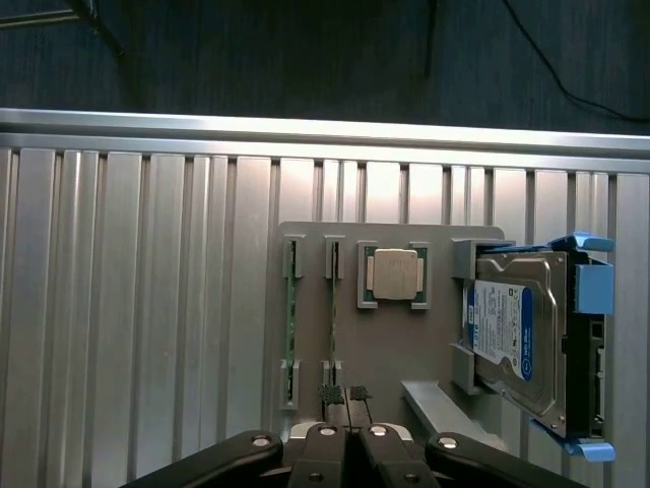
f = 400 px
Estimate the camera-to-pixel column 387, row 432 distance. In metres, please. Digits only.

0.109

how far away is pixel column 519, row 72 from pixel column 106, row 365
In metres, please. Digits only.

1.396

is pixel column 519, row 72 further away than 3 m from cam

no

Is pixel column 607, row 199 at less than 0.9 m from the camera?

yes

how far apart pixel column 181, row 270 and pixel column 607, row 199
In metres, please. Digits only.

0.407

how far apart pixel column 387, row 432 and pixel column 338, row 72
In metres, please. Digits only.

1.278

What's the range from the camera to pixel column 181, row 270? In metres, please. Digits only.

0.364

